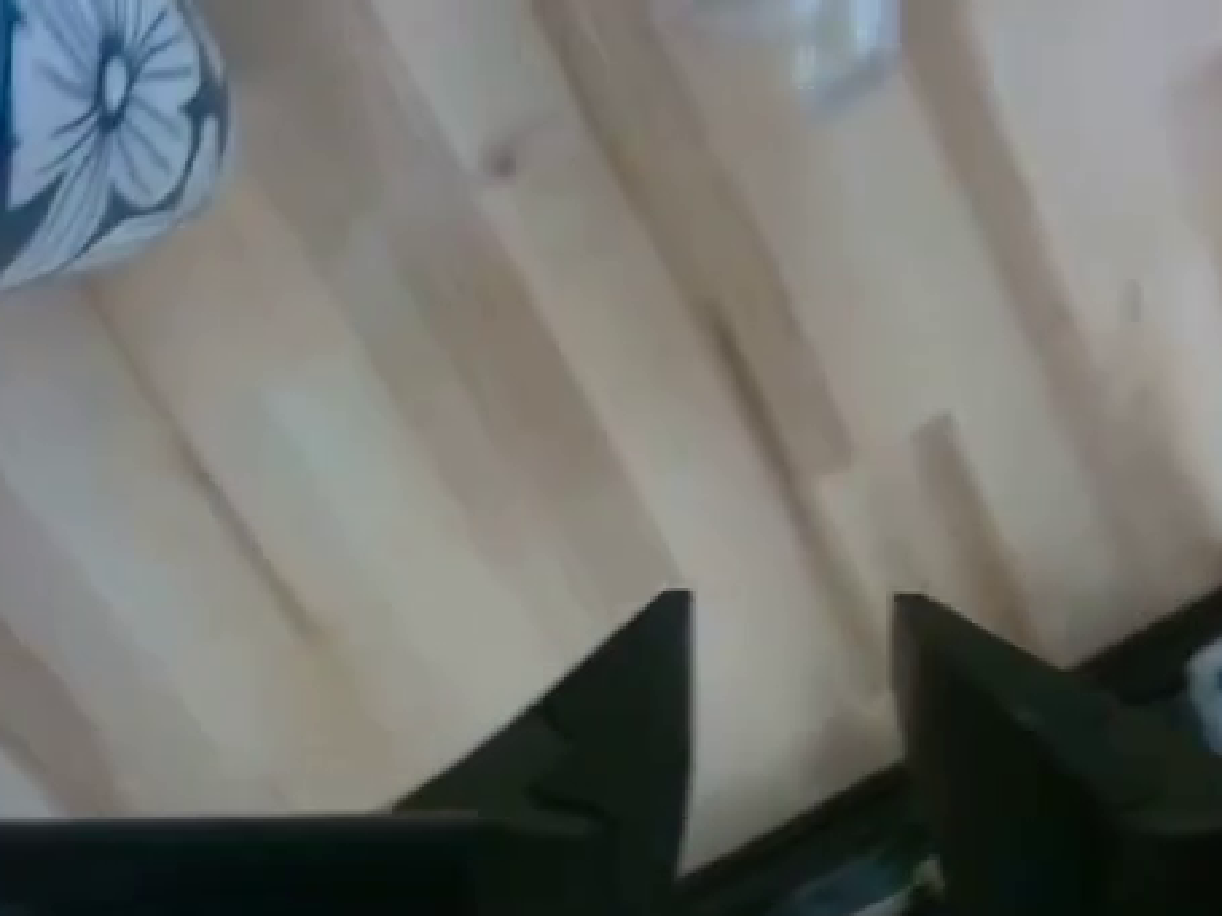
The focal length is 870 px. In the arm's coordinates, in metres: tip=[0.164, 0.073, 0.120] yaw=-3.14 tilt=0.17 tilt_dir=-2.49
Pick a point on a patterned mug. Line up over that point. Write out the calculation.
Patterned mug: at (38, 122)
Spot straight below the gripper: (702, 426)
Error right in the picture ~ -0.098 m
Error up in the picture ~ 0.063 m
Picture right, in the arm's axes = (cos(yaw), sin(yaw)) = (cos(-3.14), sin(-3.14)) = (-1.000, -0.002)
Picture up, in the arm's axes = (-sin(yaw), cos(yaw)) = (0.002, -1.000)
Move = error right * picture right + error up * picture up = -0.098 * (-1.000, -0.002) + 0.063 * (0.002, -1.000) = (0.098, -0.063) m
Target = tip + move = (0.164, 0.073) + (0.098, -0.063) = (0.262, 0.010) m
Length of the move = sqrt(0.098**2 + (-0.063)**2) = 0.117 m
Lined up before moving (within 0.02 m)? 0.117 >= 0.02, so no
